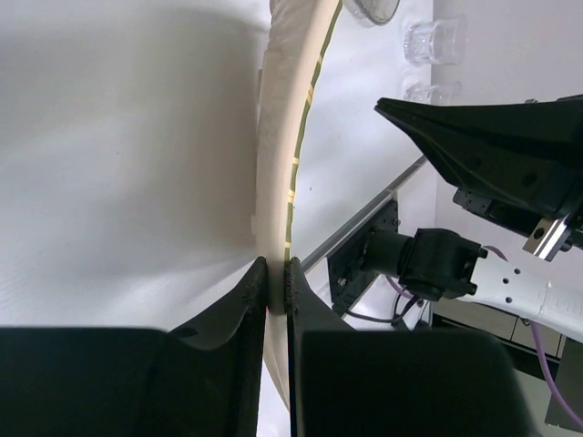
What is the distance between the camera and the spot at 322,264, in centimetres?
43.9 cm

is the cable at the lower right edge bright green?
No, that cable is purple.

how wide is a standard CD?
A standard CD is 12 cm across.

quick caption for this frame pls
Black gripper fingers pinching a long pale strip over a white surface, with other robot hardware and clear containers off to the right.

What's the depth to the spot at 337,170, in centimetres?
43.7 cm

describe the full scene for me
A wrist camera looks along a black gripper whose fingertips are closed on a long, pale cloth-like strip with a green and yellow edge. Behind it is a plain white surface, with clear glass or plastic containers near the top right. On the right there's another black gripper-like part, plus a white and black arm section with cables.

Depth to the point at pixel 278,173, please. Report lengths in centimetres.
12.4 cm

